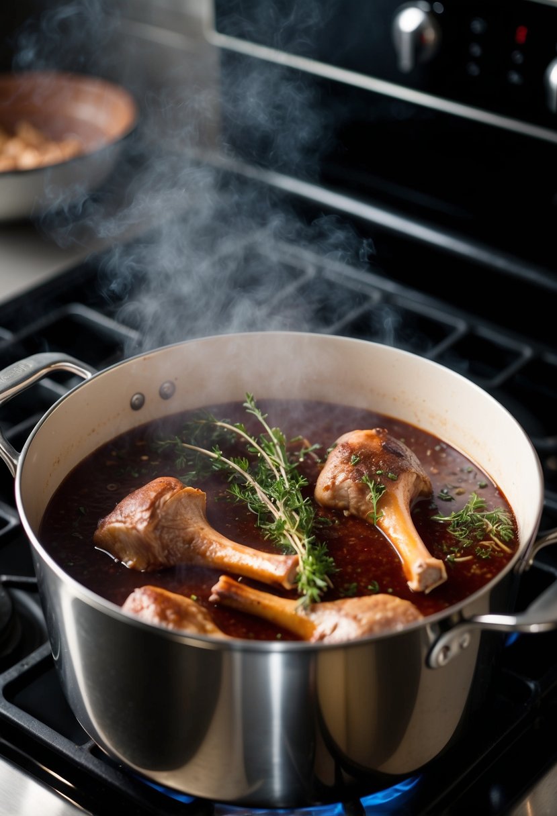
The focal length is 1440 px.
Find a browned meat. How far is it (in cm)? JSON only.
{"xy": [320, 613], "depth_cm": 76.5}
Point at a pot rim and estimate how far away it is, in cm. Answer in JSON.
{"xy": [268, 645], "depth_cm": 68.2}
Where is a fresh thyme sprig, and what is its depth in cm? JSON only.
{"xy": [268, 491], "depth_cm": 86.8}
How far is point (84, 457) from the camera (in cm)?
92.3
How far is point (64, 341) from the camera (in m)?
1.16
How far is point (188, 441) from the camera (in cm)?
94.5
